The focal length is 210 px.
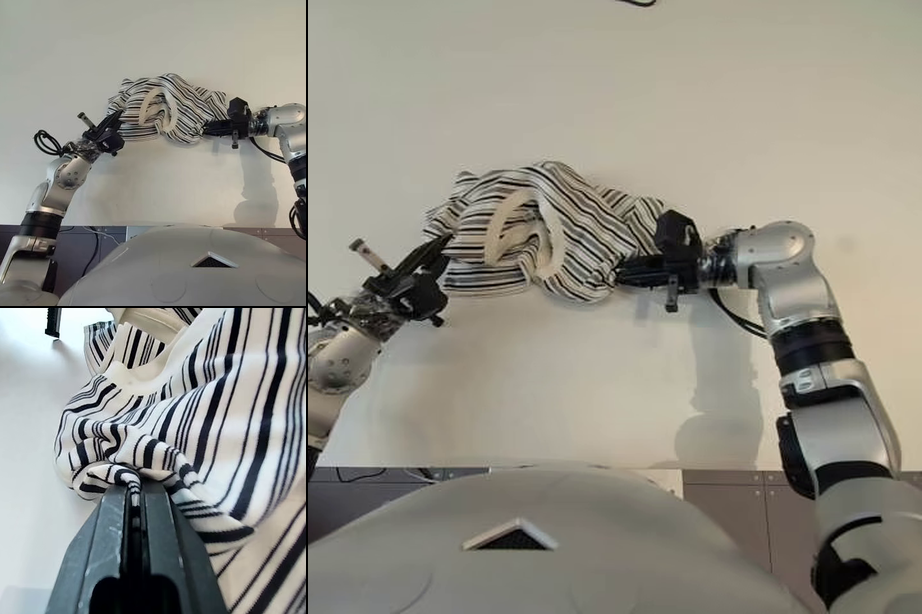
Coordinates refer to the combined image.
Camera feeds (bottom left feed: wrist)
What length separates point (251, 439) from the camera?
0.086 metres

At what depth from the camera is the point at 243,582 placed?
0.246ft

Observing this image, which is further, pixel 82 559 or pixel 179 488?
pixel 179 488

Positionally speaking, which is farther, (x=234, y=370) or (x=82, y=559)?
(x=234, y=370)

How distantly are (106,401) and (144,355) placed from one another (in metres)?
0.051

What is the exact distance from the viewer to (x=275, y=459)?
0.268 ft

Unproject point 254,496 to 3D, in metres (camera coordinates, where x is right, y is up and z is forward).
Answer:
(0.036, -0.013, 0.077)

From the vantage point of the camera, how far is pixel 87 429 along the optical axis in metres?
0.113

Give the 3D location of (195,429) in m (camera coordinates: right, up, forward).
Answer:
(0.019, 0.014, 0.094)

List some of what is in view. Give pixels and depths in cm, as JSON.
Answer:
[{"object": "cloth", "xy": [126, 478], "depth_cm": 8.2}]

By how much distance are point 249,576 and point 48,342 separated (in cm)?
30.9

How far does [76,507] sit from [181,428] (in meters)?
0.065

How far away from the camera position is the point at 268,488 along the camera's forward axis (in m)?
0.078

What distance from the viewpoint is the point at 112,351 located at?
0.160 m

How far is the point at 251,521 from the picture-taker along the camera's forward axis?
7.5 centimetres

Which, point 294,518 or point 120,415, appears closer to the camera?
point 294,518

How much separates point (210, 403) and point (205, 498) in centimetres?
4.4

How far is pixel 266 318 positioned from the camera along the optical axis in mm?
95
